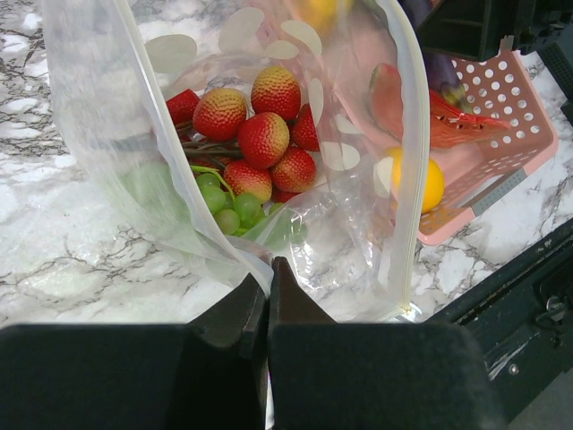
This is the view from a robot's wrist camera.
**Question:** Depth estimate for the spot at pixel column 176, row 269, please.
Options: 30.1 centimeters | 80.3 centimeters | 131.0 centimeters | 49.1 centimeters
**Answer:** 30.1 centimeters

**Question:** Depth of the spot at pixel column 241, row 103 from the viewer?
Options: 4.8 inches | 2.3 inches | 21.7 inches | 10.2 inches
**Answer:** 10.2 inches

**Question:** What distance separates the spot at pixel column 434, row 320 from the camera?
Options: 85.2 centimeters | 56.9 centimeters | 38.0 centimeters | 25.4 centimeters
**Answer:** 38.0 centimeters

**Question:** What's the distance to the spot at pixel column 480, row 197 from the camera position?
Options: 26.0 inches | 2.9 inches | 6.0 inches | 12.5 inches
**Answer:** 12.5 inches

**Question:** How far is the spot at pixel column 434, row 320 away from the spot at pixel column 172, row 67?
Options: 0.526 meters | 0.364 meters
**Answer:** 0.364 meters

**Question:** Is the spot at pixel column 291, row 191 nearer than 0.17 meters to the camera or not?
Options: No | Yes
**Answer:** No

